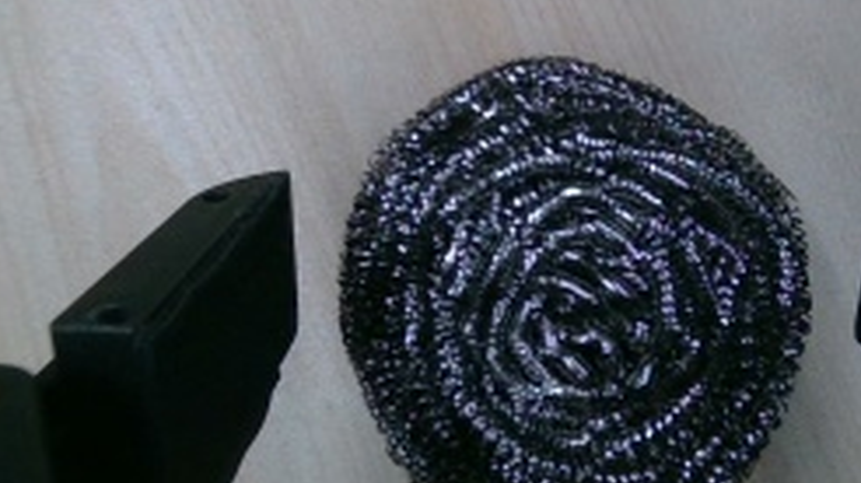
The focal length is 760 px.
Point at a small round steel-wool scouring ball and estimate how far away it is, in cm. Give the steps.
Location: (572, 281)
Edges: (359, 200), (782, 412)
Apparent span = sqrt((782 - 359)^2 + (412 - 200)^2) = 473 px
Actual span: about 5.7 cm
Depth = focal length * actual span / apparent span = 760 * 5.7 / 473 = 9.2 cm
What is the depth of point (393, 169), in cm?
9.4
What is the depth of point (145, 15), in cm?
13.1
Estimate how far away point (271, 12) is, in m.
0.131
